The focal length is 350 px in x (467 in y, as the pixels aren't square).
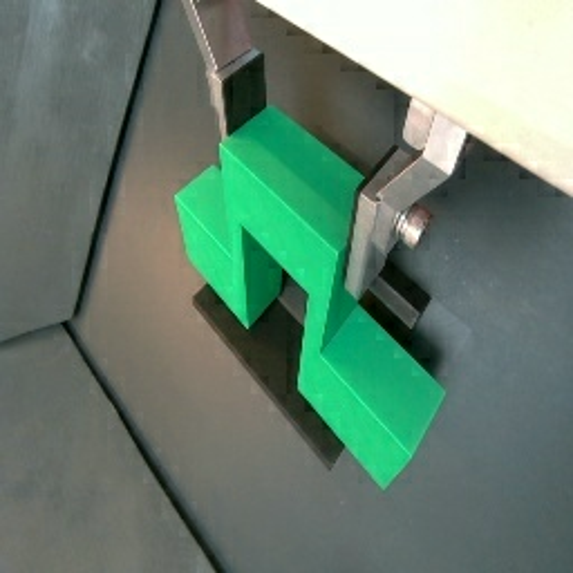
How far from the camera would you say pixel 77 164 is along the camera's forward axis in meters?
0.31

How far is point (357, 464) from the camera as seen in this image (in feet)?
0.74

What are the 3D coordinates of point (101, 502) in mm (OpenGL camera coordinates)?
(-156, -142, -302)

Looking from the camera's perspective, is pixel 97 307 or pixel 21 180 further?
pixel 97 307

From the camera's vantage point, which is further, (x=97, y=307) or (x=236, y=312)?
(x=97, y=307)

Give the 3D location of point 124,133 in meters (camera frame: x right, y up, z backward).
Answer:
(-0.141, 0.104, -0.315)

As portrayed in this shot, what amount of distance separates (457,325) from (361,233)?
0.371 feet

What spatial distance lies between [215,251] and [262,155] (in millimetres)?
68

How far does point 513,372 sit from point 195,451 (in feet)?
0.78

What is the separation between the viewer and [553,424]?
0.572 ft

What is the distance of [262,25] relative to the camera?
0.24 metres

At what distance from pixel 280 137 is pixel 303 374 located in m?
0.09

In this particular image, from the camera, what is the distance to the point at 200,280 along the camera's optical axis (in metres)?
0.28

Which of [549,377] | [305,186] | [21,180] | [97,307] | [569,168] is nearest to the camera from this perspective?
[569,168]

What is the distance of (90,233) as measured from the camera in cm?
33.2

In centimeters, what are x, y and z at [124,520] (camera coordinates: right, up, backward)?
(-13.4, -15.1, -29.7)

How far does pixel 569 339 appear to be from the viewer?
0.17m

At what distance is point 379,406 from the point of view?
15.4cm

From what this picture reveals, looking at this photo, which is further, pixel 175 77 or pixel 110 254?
pixel 110 254

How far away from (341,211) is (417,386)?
75mm

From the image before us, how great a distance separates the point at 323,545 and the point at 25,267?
325 millimetres

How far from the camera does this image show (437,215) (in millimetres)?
194

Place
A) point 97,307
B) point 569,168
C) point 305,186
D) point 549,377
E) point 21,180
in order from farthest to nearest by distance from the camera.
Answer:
point 97,307, point 21,180, point 549,377, point 305,186, point 569,168
